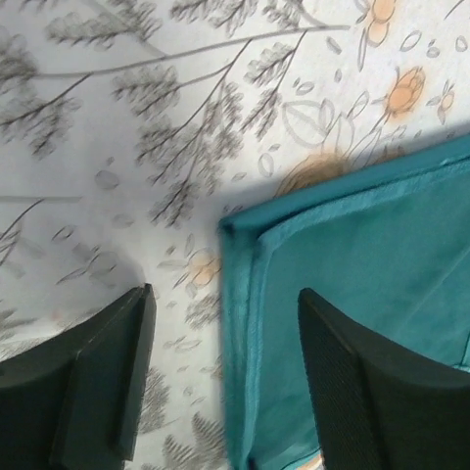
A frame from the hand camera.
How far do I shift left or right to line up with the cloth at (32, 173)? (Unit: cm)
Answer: left by 5.0 centimetres
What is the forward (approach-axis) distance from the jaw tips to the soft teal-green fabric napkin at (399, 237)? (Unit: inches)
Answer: 2.1 inches
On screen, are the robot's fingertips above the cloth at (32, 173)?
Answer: no
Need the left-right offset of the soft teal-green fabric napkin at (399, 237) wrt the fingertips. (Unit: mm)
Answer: right by 87 millimetres
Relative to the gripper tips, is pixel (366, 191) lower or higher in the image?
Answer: higher
